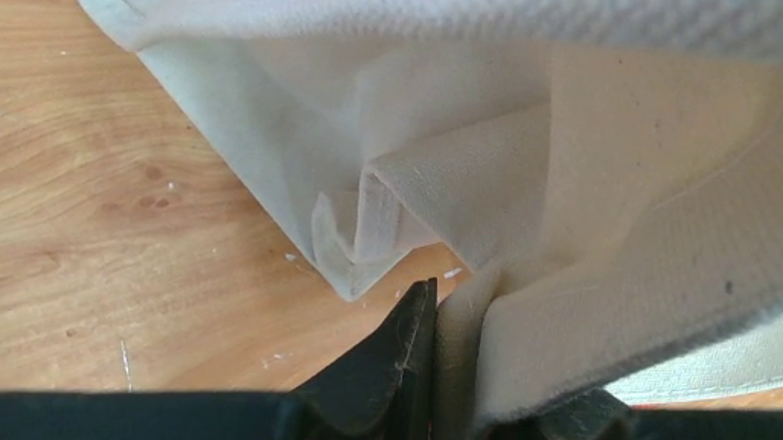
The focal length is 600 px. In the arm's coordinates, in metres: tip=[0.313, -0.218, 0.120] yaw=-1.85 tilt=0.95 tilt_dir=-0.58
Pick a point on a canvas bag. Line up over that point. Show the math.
Canvas bag: pixel (637, 81)
Going straight down, the gripper lands at: (374, 275)
Gap right in the picture ≈ 0.000 m
Gap up in the picture ≈ 0.040 m
Picture right, in the arm's axes = (cos(yaw), sin(yaw)) = (cos(-1.85), sin(-1.85)) = (-0.276, -0.961)
Picture up, in the arm's axes = (-sin(yaw), cos(yaw)) = (0.961, -0.276)
Move = gap right * picture right + gap up * picture up = 0.000 * (-0.276, -0.961) + 0.040 * (0.961, -0.276) = (0.038, -0.011) m
New position = tip + move = (0.313, -0.218) + (0.038, -0.011) = (0.351, -0.229) m
Length of the move = sqrt(0.038^2 + (-0.011)^2) = 0.040 m
Lined up to begin with (within 0.02 m)? 0.040 >= 0.02, so no
